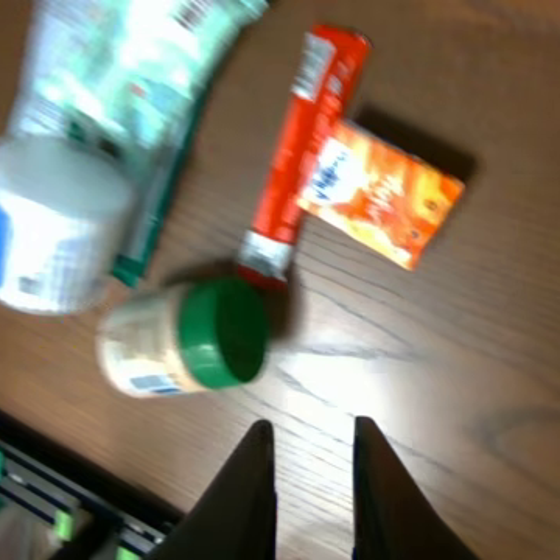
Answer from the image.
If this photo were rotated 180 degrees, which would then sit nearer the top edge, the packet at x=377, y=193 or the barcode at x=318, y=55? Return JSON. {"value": "the packet"}
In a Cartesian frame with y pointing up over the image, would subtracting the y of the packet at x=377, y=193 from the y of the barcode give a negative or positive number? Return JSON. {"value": "positive"}
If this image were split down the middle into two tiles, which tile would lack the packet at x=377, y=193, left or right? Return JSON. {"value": "left"}
